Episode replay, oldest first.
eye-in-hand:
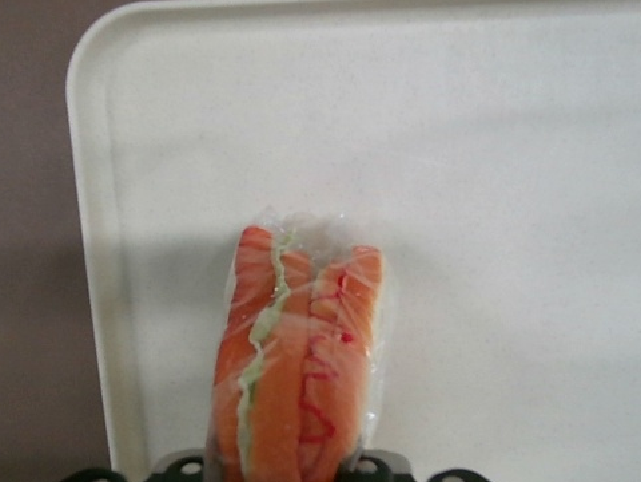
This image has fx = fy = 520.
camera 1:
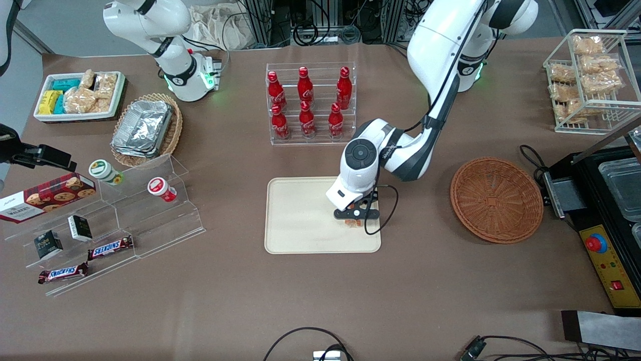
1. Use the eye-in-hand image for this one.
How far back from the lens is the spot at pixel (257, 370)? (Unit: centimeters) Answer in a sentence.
The distance from the camera to the spot at pixel (257, 370) is 11.9 centimeters.
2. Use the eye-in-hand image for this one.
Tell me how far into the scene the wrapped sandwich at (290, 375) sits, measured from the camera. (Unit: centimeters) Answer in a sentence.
The distance from the camera to the wrapped sandwich at (290, 375) is 11.6 centimeters.
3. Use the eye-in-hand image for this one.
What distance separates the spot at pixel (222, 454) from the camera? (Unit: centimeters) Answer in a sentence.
The distance from the camera to the spot at pixel (222, 454) is 12.0 centimeters.
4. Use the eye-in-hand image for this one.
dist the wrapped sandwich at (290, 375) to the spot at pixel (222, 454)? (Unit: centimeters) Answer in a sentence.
As the crow flies, the wrapped sandwich at (290, 375) to the spot at pixel (222, 454) is 2.5 centimeters.
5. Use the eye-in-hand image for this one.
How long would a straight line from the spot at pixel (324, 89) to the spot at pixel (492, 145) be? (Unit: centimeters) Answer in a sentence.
The real-world distance between the spot at pixel (324, 89) and the spot at pixel (492, 145) is approximately 7.1 centimeters.
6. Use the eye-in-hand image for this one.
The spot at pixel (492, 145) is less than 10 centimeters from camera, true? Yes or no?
No
